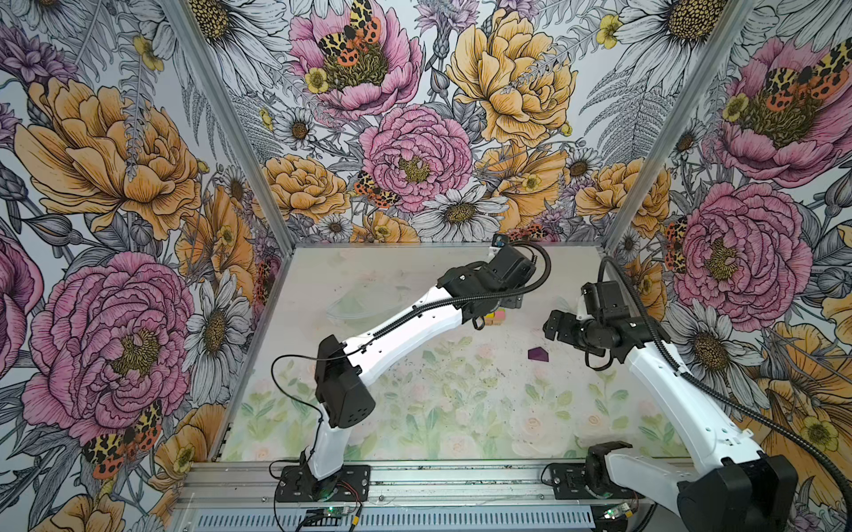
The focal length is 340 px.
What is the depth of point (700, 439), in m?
0.427
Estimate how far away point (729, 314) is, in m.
0.775
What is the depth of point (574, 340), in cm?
71.5
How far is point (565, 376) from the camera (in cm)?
91.6
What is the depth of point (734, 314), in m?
0.764
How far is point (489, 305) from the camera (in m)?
0.550
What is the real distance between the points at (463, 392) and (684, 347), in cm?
61.2
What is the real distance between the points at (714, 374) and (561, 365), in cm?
34.8
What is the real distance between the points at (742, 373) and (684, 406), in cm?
45.6
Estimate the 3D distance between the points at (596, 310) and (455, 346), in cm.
44.5
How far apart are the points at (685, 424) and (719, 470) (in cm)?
6.5
